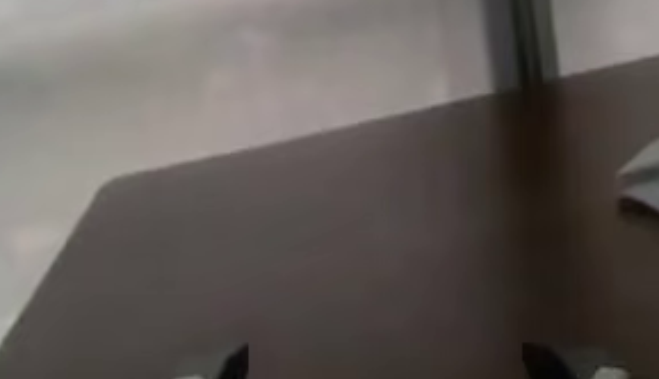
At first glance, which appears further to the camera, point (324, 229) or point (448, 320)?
point (324, 229)

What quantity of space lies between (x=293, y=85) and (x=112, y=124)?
0.785 ft

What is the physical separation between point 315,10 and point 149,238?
45.1 cm

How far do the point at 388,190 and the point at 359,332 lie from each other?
21.2 cm

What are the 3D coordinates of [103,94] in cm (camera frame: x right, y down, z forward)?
(-28.9, -12.1, 97.2)

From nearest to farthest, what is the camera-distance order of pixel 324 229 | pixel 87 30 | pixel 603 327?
1. pixel 603 327
2. pixel 324 229
3. pixel 87 30

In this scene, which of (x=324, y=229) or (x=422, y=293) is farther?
(x=324, y=229)

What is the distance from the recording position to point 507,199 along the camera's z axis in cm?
56.0

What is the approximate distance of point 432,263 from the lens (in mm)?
495

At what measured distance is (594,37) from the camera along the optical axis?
1034mm

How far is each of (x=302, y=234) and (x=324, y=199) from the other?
63 millimetres

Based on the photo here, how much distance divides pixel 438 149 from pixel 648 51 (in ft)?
1.718

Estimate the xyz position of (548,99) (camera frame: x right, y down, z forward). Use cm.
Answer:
(22.3, -9.2, 75.2)

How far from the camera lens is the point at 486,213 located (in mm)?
547

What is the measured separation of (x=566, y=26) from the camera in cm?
102.7

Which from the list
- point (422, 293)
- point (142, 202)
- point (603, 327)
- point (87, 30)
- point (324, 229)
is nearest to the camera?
point (603, 327)

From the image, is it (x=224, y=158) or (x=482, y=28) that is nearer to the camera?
(x=224, y=158)

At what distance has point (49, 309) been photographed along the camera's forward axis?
1.815 ft

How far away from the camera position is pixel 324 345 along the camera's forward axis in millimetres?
431

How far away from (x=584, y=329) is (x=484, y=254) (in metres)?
0.111

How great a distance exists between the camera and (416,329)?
0.427 m

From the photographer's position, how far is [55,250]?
102.0 centimetres

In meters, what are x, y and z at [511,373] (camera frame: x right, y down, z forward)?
(0.091, 0.092, 0.373)
